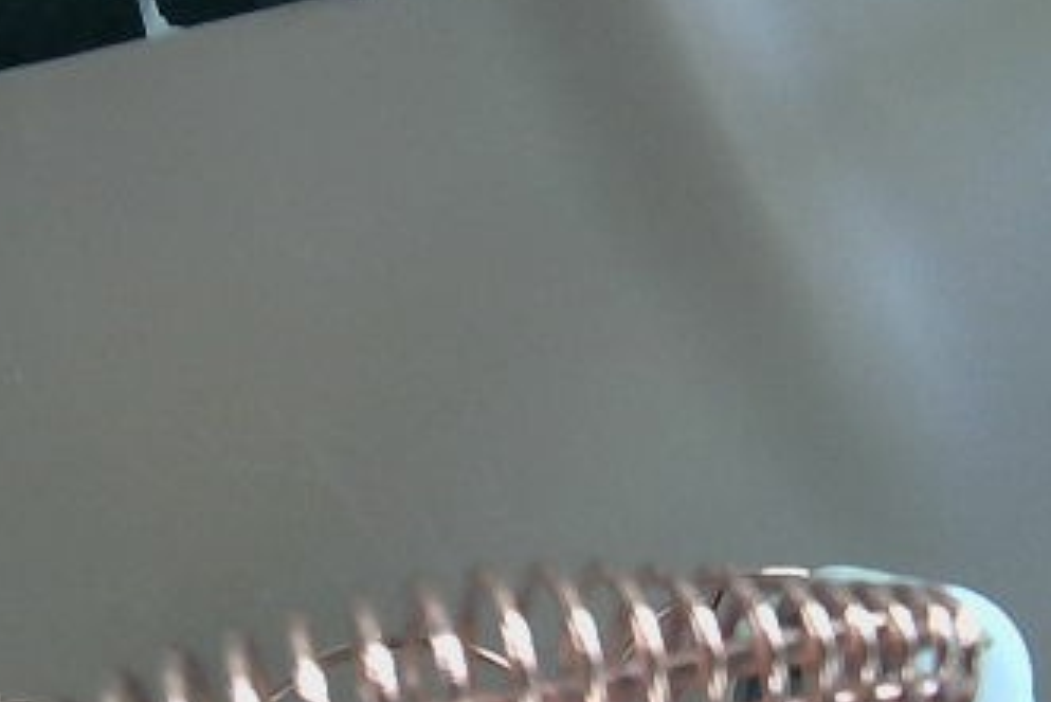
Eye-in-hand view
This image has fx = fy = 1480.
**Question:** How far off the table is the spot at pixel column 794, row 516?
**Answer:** approximately 0.0in

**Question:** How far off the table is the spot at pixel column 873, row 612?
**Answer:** approximately 12.6in

